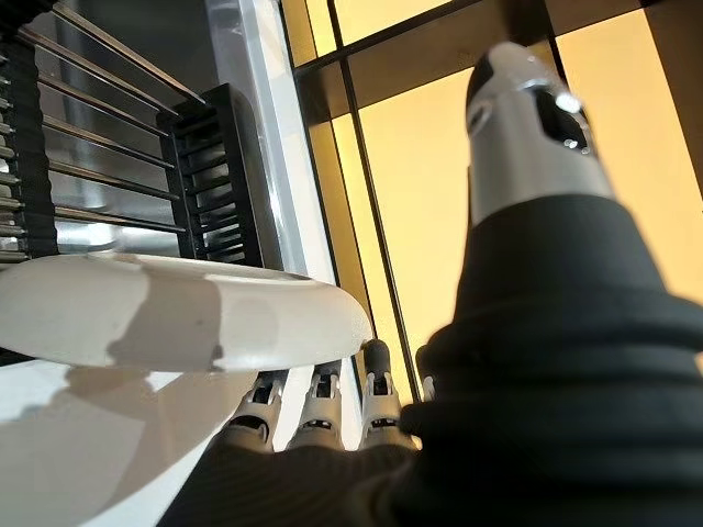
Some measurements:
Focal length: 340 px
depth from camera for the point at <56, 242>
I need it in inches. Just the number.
7.8
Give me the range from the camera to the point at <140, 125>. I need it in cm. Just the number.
28.1
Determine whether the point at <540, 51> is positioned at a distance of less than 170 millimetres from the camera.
nope
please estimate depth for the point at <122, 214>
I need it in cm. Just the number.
26.0
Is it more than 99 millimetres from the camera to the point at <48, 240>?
yep
